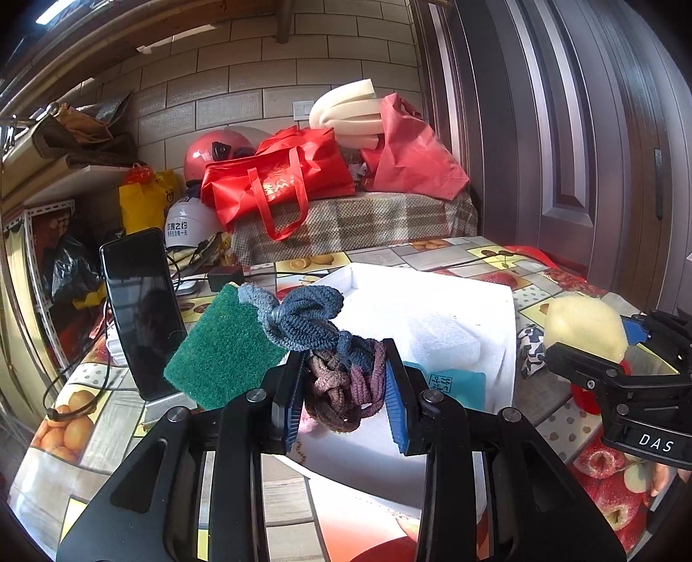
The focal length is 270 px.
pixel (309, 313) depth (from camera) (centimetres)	10
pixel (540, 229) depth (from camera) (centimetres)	69
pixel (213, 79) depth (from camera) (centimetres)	72
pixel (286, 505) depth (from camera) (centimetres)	12
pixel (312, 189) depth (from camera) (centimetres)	64
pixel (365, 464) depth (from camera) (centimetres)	15
